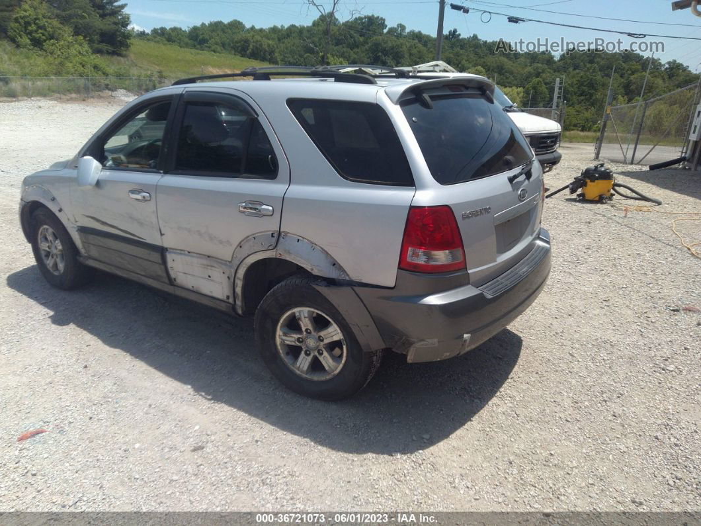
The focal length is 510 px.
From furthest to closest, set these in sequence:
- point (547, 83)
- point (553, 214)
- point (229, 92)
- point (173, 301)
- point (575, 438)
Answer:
1. point (547, 83)
2. point (553, 214)
3. point (173, 301)
4. point (229, 92)
5. point (575, 438)

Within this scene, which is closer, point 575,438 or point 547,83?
point 575,438

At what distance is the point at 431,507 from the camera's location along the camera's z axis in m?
2.53

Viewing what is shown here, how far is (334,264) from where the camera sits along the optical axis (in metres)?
2.99

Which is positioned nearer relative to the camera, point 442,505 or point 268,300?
point 442,505

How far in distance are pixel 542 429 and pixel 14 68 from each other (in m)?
40.8

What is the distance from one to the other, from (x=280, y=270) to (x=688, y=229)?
253 inches

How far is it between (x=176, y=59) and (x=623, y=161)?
6200 cm

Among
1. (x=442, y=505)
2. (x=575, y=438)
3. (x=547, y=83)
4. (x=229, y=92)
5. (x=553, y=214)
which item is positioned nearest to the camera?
(x=442, y=505)

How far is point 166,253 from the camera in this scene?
3.87 m

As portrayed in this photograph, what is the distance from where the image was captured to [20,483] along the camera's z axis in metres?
2.68

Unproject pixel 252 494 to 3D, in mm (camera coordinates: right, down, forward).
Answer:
(-497, 1171, 2604)

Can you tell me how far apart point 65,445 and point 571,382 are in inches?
127

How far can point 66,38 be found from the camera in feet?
160

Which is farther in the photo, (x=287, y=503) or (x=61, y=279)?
(x=61, y=279)

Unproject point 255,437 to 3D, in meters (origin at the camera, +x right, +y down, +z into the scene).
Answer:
(-0.56, 1.03, 3.02)

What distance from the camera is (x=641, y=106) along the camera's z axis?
15.5m

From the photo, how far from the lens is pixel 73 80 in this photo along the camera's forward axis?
1184 inches

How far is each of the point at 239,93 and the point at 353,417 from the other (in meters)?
2.26

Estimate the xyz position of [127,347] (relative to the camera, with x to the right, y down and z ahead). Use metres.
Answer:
(-1.76, 0.66, 4.07)

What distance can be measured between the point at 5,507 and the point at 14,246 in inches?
190

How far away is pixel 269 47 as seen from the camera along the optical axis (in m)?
61.7

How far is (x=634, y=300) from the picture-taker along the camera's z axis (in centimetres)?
484
